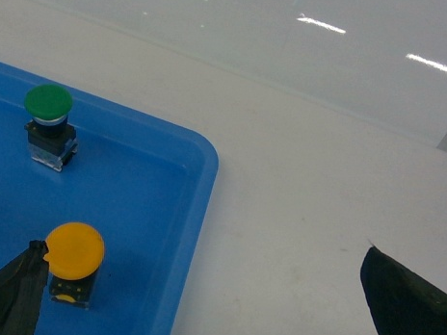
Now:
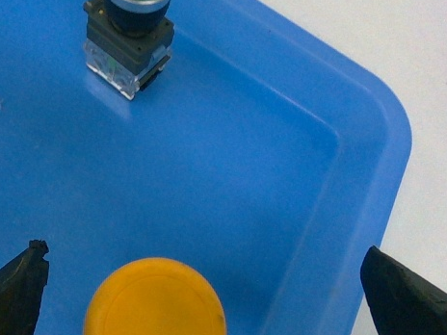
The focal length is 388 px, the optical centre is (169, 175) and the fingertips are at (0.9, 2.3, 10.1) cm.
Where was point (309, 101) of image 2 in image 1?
[165, 153]
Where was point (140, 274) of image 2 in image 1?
[63, 228]
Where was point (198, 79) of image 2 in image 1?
[99, 153]
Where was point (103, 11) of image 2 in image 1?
[35, 127]
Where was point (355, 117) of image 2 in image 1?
[190, 156]
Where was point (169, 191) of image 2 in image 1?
[90, 216]
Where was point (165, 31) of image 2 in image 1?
[69, 131]
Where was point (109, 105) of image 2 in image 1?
[48, 176]
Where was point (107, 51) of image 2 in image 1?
[41, 147]
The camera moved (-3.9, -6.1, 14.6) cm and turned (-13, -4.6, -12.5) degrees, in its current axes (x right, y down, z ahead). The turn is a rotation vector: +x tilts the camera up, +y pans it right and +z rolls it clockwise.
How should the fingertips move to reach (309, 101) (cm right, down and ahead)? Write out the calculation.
Same point in image 1: (165, 153)
Lens distortion: small
Corrected for the turn = (165, 153) rotated by (13, 4.6, 12.5) degrees = (212, 66)
Parallax in x = 212 − 309 = -97 px
Pixels from centre = 212 − 169 = 43 px
Depth = (focal length × move right − pixels from centre × move ahead) ÷ parallax = (388 × (-3.9) − 43 × 14.6) ÷ (-97) = (-1513.2 − 627.8) ÷ (-97) = -2141 ÷ (-97) = 22.1 cm
Right of the camera ≈ 8.1 cm
Down from the camera ≈ -4.3 cm
Offset = (right, down, depth) − fingertips = (8.1, -4.3, 22.1) − (0.9, 2.3, 10.1) = (7.2, -6.6, 12.0) cm
Between the fingers? no
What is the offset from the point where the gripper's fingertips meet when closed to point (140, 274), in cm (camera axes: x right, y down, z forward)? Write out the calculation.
Same point in image 1: (63, 228)
Lens distortion: small
Corrected for the turn = (63, 228) rotated by (13, 4.6, 12.5) degrees = (96, 120)
Parallax in y = 120 − 274 = -154 px
Pixels from centre = 120 − 175 = -55 px
Depth = (focal length × move down − pixels from centre × move ahead) ÷ parallax = (388 × (-6.1) − (-55) × 14.6) ÷ (-154) = (-2366.8 − (-803)) ÷ (-154) = -1563.8 ÷ (-154) = 10.2 cm
Right of the camera = (x − centre x) × depth ÷ focal length = (140 − 169) × 10.2 ÷ 388 = -0.8 cm
Down from the camera = (y − centre y) × depth ÷ focal length = (274 − 175) × 10.2 ÷ 388 = 2.6 cm
Offset = (right, down, depth) − fingertips = (-0.8, 2.6, 10.2) − (0.9, 2.3, 10.1) = (-1.7, 0.3, 0.1) cm
Between the fingers? yes
